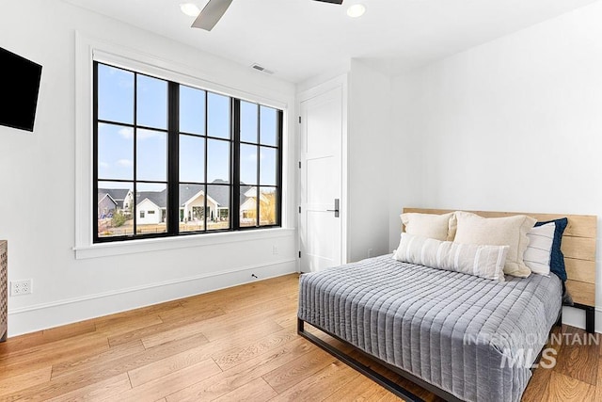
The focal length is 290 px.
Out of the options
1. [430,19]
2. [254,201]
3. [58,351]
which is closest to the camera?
[58,351]

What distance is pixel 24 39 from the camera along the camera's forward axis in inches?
85.4

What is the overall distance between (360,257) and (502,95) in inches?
85.5

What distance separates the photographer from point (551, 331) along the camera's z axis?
2262 mm

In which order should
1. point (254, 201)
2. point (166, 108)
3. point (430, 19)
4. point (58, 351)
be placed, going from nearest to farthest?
point (58, 351) < point (430, 19) < point (166, 108) < point (254, 201)

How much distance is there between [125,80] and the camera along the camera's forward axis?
8.94ft

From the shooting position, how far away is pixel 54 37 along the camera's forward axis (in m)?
2.29

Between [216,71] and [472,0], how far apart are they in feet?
8.12

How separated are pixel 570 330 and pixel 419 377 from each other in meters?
1.73

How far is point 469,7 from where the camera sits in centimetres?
232

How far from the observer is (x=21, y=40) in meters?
2.15

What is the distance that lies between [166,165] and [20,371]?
1.89 metres

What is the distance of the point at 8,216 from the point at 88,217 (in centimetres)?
48

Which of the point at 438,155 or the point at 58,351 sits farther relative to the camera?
the point at 438,155

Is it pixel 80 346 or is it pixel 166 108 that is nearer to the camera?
pixel 80 346

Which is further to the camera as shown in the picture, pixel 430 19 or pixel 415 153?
pixel 415 153

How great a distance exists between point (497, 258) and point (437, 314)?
907 millimetres

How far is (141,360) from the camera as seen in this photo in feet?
6.14

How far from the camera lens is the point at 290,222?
12.8ft

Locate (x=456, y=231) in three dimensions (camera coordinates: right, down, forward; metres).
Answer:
(1.36, 0.26, 2.51)

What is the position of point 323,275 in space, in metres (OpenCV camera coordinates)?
(0.17, 0.56, 2.18)

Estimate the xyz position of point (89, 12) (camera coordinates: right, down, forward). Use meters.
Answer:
(-1.79, -1.60, 2.44)

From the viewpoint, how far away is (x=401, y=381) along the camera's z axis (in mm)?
1667
